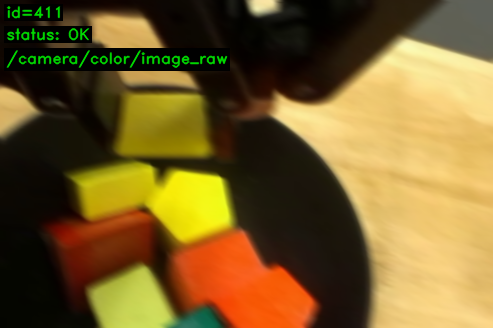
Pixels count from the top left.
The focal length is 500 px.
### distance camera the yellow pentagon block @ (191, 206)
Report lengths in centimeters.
23.4cm

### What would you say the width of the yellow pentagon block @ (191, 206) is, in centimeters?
3.7cm

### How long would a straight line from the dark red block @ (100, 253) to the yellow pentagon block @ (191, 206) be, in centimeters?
4.6cm

